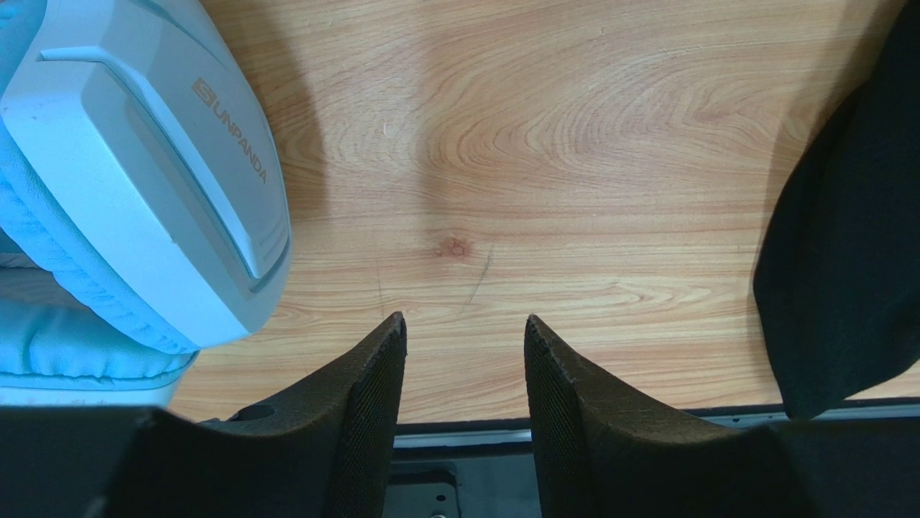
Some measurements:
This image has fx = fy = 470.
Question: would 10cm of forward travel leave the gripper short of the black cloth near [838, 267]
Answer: No.

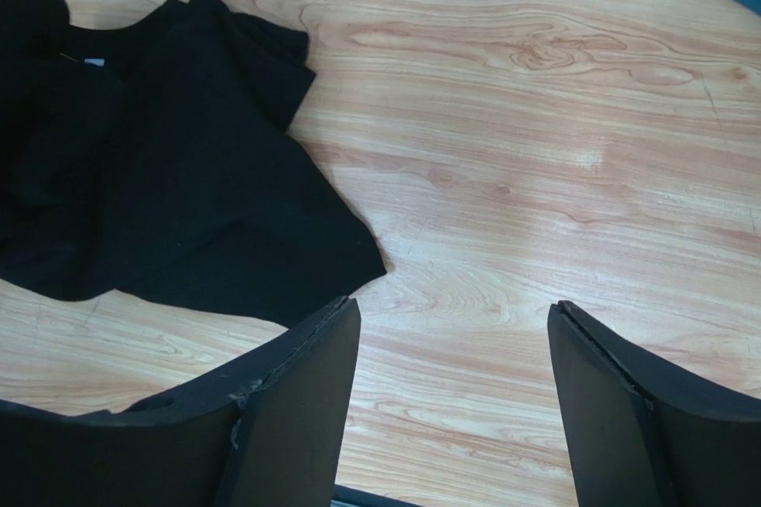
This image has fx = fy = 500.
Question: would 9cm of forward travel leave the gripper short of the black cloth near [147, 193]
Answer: Yes.

